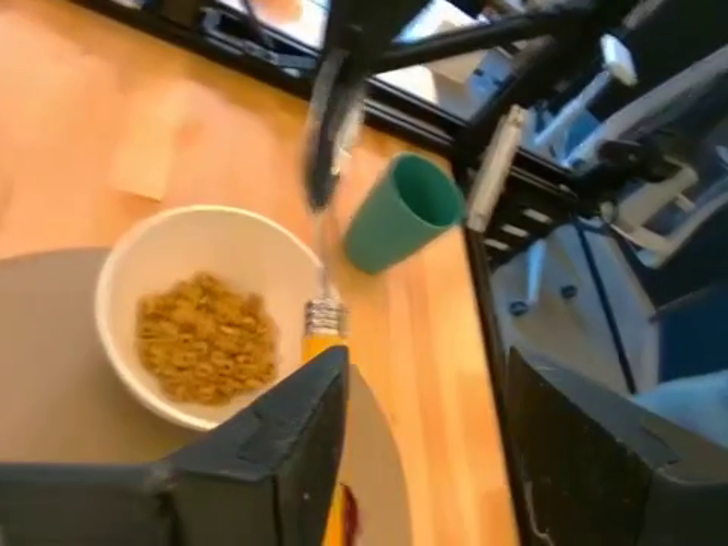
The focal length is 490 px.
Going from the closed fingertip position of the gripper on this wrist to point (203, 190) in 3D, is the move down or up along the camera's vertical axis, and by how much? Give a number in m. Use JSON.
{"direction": "up", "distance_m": 0.093}

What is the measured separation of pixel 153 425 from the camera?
32.6cm

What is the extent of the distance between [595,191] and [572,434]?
77.8cm

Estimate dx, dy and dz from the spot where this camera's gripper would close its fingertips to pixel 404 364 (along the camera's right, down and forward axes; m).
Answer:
(0.024, 0.066, 0.352)

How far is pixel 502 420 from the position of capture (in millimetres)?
490

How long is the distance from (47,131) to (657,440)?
45.3cm

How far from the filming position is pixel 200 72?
0.507m

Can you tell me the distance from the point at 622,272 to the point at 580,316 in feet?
2.342

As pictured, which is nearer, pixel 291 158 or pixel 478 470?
pixel 478 470

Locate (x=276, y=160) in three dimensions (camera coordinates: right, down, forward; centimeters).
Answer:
(-8.8, -11.5, 50.3)

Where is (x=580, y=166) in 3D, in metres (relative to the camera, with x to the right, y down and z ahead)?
(0.350, -0.173, 0.781)

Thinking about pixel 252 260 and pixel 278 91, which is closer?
pixel 252 260

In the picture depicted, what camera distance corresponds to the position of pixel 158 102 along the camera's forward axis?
459 millimetres

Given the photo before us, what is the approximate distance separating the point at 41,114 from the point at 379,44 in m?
0.355

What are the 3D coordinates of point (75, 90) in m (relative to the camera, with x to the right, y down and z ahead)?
(-0.242, -0.154, 0.418)

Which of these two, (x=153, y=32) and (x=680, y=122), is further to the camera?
(x=680, y=122)

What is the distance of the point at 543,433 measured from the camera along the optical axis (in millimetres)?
85

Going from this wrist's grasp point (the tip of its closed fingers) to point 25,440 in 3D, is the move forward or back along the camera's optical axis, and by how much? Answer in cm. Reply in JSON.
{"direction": "forward", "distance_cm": 17.9}

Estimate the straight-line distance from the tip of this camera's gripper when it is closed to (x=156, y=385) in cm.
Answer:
26.7

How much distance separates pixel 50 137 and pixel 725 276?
10.074 ft

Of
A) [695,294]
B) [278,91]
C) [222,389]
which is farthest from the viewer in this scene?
[695,294]

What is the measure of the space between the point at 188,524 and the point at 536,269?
252.3cm

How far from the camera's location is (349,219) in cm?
51.8

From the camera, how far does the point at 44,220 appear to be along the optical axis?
0.354 m

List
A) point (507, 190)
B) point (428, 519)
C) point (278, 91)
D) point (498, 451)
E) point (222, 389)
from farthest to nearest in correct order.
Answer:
point (507, 190)
point (278, 91)
point (498, 451)
point (428, 519)
point (222, 389)

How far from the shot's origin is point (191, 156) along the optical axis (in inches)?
17.67

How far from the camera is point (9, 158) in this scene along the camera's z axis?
1.191ft
